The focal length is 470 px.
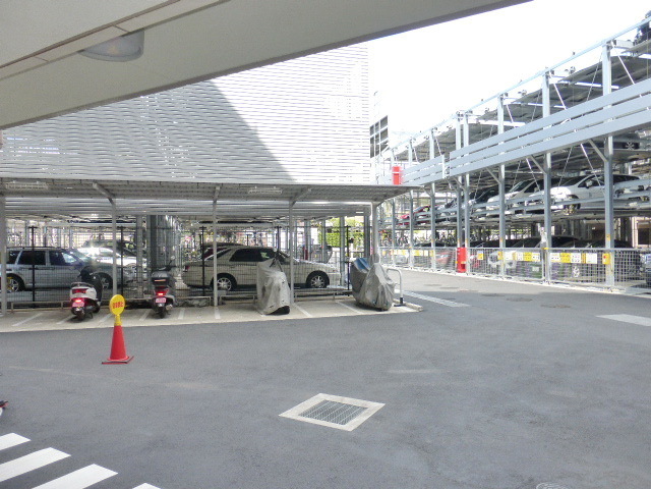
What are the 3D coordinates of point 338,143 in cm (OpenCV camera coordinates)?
(37, -291, 1353)

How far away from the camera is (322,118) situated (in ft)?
44.3

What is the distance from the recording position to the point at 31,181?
10.1 meters

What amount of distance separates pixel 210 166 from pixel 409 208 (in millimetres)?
21303

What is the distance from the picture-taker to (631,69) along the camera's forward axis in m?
16.4

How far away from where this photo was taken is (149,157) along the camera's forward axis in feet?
40.4

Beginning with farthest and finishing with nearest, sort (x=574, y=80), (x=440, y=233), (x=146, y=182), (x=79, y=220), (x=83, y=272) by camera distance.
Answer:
(x=440, y=233) → (x=79, y=220) → (x=574, y=80) → (x=83, y=272) → (x=146, y=182)

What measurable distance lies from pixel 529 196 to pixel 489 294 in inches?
274

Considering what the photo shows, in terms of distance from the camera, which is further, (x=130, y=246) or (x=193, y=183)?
(x=130, y=246)

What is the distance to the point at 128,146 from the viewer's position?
1221 centimetres

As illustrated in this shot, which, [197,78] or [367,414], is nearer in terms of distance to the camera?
[197,78]

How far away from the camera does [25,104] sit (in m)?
4.16

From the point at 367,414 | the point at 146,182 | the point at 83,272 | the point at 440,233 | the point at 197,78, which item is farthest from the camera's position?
the point at 440,233

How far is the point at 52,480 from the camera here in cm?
363

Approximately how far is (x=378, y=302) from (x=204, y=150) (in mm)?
6134

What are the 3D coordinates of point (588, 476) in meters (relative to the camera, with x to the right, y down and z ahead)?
(2.03, 1.79, 3.64)

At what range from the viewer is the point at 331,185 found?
1191 cm

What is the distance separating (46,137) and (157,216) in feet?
18.1

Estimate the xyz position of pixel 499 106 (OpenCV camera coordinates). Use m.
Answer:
(7.29, -5.76, 19.69)

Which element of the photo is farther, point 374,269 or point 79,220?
point 79,220

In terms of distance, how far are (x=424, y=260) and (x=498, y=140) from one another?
8.79 metres

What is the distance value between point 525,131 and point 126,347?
16278 millimetres

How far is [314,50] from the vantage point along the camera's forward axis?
3.13 metres
